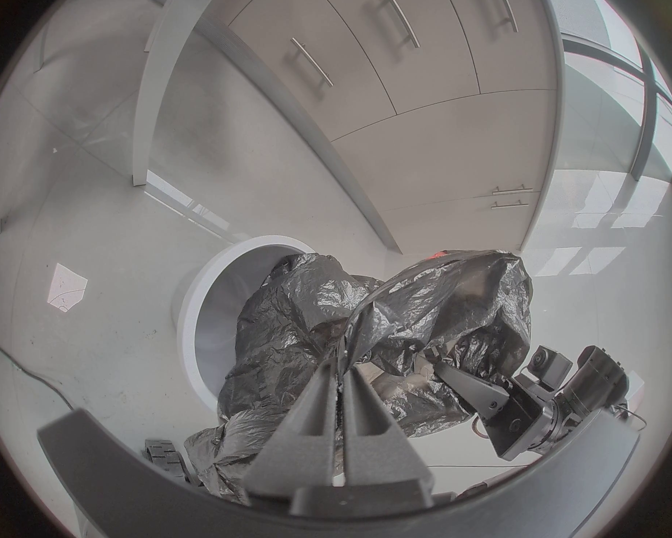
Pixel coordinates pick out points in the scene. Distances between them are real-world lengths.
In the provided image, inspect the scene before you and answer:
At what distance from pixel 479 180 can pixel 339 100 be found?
1.659 ft

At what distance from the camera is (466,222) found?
0.70 metres

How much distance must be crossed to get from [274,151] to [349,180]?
1.140 feet

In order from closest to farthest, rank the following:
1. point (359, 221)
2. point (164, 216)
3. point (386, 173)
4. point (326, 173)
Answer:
point (164, 216), point (386, 173), point (326, 173), point (359, 221)

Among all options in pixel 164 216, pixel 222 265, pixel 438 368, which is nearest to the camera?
pixel 438 368

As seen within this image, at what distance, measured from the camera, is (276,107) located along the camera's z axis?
1.576ft

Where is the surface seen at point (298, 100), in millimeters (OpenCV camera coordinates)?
(-104, -469, 408)

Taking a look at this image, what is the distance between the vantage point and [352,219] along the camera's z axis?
847 mm

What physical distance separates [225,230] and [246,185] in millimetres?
133

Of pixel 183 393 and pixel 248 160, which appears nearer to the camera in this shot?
pixel 183 393

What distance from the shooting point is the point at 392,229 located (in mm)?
898

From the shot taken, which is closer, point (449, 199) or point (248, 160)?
point (248, 160)

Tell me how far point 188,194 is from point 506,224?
3.536ft

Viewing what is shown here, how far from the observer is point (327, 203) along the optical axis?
0.69 m

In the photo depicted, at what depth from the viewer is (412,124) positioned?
1.350 feet

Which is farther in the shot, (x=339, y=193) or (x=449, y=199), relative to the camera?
(x=339, y=193)

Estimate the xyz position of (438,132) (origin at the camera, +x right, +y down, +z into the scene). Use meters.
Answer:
(0.284, -0.375, 0.408)

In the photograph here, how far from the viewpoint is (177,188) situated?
0.946 feet

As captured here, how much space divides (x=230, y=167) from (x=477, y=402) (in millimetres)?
572

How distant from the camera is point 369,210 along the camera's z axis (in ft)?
2.93

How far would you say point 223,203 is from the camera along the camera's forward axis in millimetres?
376

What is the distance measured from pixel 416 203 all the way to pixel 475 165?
0.887 feet

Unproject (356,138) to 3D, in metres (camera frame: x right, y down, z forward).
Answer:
(0.062, -0.397, 0.500)
